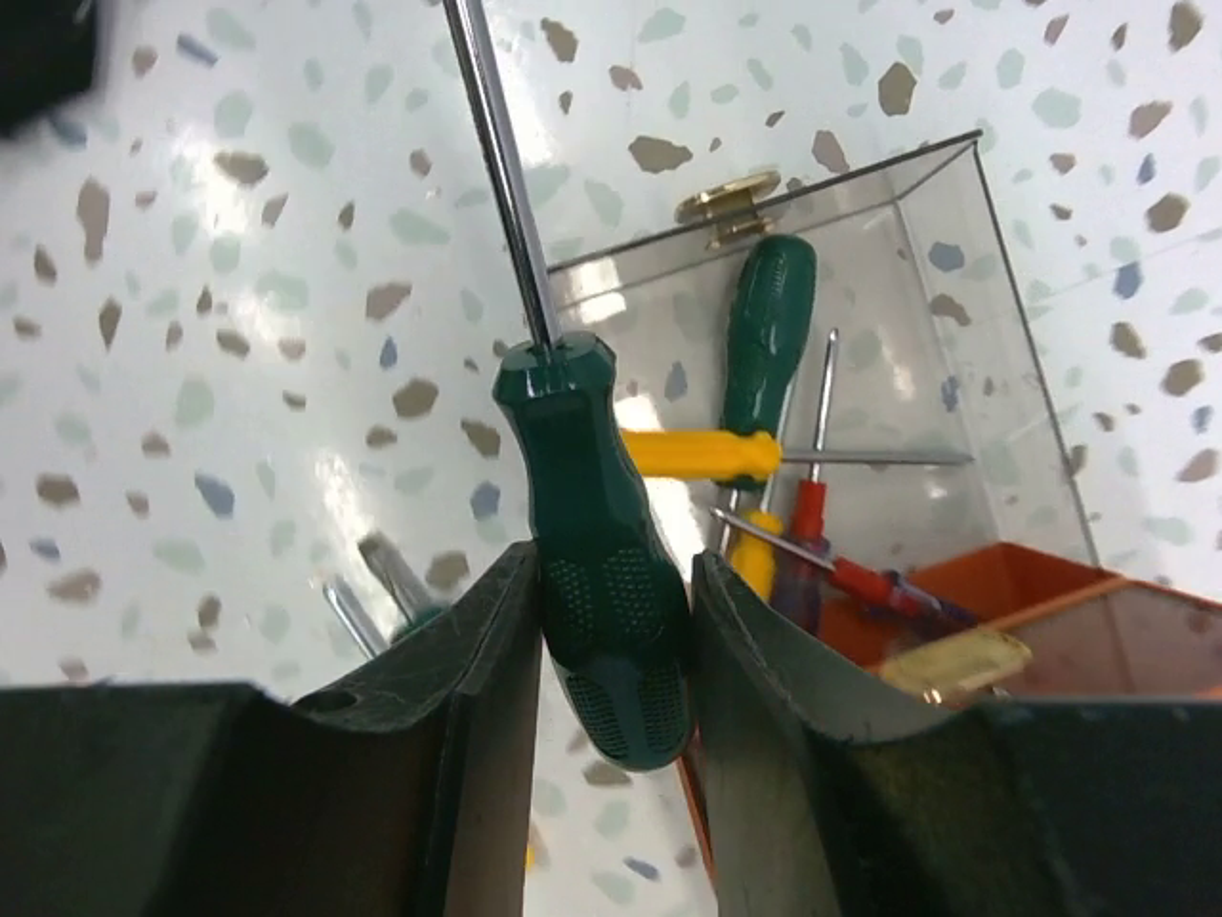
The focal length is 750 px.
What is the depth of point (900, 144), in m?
0.309
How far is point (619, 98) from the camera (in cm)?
29.9
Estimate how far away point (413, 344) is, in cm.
30.0
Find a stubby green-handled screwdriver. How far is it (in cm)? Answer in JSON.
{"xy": [617, 621], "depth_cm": 12.2}
